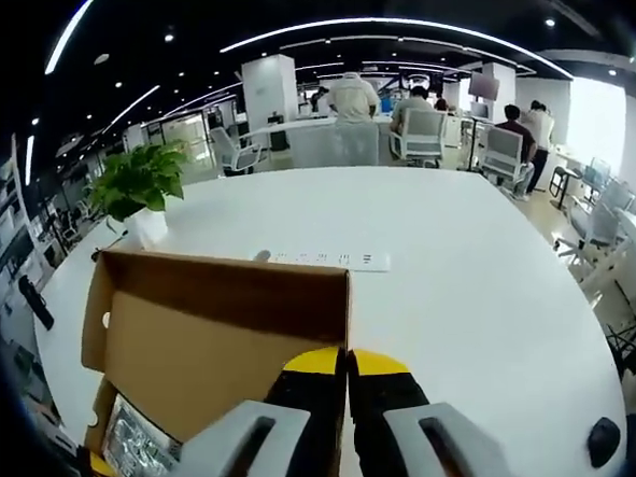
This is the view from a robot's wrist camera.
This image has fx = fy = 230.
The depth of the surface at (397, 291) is 13 in.
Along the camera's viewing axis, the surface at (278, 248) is 19 in out.
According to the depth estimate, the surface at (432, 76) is 88 in from the camera.
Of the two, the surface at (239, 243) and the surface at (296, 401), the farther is the surface at (239, 243).
